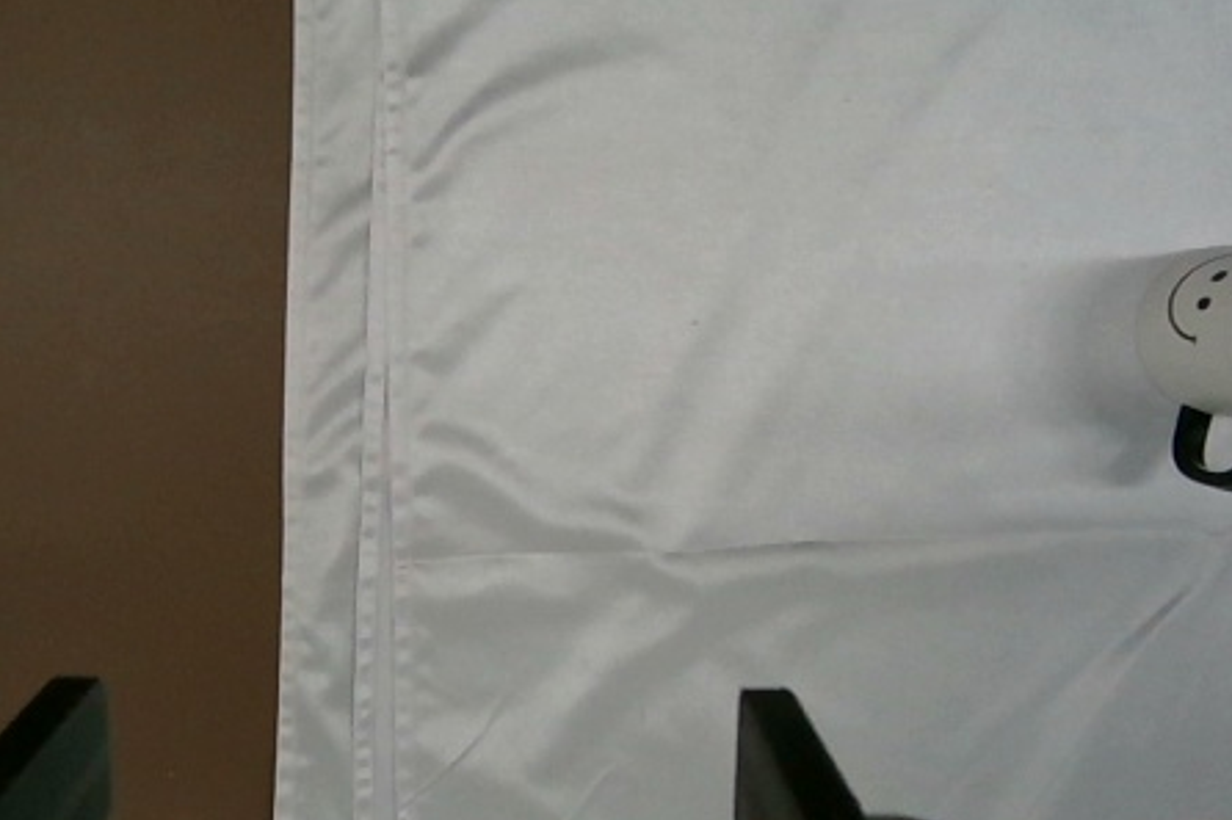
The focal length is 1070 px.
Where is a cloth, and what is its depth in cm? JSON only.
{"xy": [744, 194], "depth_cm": 56.3}
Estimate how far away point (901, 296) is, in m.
0.563
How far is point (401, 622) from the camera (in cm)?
57.3
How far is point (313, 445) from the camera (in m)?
0.572
